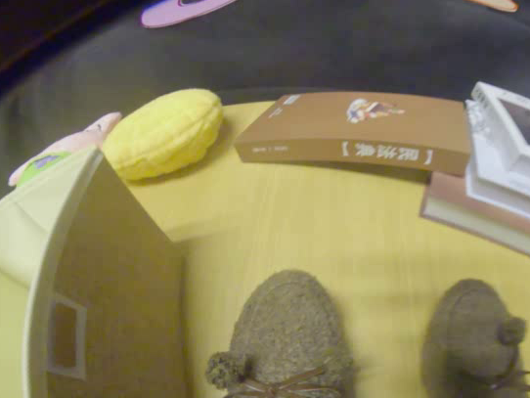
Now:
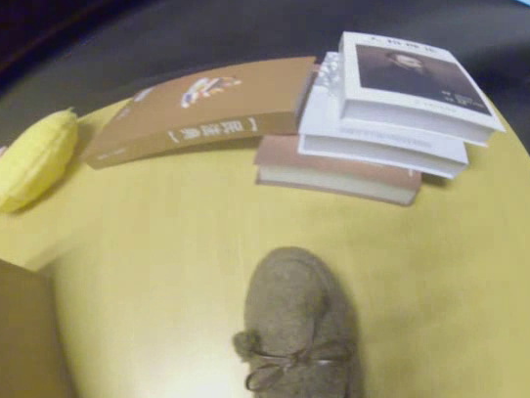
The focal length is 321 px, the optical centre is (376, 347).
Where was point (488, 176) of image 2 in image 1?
out of view
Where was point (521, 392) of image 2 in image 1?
out of view
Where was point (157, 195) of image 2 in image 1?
[314, 202]
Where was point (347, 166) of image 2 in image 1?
[507, 218]
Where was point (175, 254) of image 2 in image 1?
[335, 265]
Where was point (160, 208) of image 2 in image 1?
[318, 217]
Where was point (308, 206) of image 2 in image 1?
[466, 248]
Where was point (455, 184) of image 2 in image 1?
out of view
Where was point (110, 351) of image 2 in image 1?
hidden
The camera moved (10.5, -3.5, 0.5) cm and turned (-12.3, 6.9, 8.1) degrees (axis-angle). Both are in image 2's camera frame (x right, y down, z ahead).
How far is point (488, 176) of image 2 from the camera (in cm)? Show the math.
In image 1: out of view, so can't triangulate
Estimated depth ≈ 35.5 cm
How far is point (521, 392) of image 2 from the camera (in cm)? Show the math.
In image 1: out of view, so can't triangulate
Estimated depth ≈ 34.4 cm
